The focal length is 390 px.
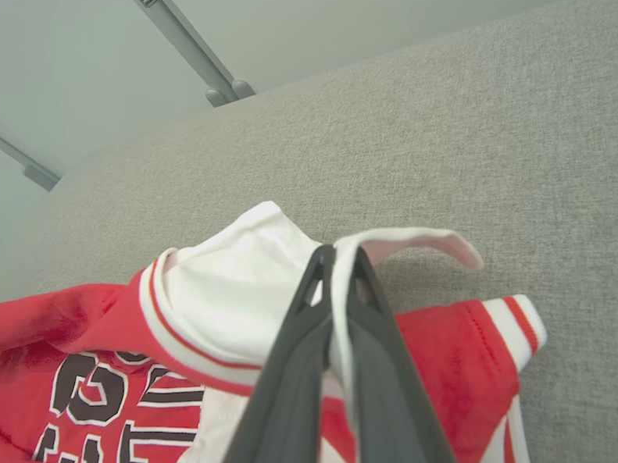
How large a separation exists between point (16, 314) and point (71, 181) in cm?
31.2

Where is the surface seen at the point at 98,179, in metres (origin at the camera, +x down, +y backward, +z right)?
(-0.061, -0.456, -0.246)

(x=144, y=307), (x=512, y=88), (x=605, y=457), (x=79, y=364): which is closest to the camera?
(x=605, y=457)

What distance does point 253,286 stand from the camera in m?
0.14

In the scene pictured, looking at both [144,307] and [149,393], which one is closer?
[144,307]

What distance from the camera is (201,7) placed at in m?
0.63

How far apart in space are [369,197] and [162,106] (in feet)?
2.67

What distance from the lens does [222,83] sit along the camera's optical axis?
2.500 feet

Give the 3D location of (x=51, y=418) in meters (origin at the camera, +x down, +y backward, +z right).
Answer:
(0.120, -0.250, -0.165)

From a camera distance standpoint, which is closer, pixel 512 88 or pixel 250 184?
pixel 512 88

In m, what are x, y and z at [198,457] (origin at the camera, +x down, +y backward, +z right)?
(0.098, -0.170, -0.048)

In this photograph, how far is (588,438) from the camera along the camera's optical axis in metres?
0.11

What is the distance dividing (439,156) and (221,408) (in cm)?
16.2

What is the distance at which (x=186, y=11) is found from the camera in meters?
0.64

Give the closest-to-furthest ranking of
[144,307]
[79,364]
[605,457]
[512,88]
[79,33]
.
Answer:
[605,457] < [144,307] < [512,88] < [79,364] < [79,33]

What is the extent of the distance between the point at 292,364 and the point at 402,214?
0.443 ft

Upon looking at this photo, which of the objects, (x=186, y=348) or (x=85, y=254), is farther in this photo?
(x=85, y=254)

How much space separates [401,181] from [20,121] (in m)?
1.28

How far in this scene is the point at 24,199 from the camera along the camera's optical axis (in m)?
1.38

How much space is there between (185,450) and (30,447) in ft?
0.47

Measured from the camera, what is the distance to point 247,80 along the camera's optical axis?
2.389 ft

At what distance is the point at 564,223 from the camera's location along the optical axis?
148 mm

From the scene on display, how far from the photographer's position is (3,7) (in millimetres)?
747
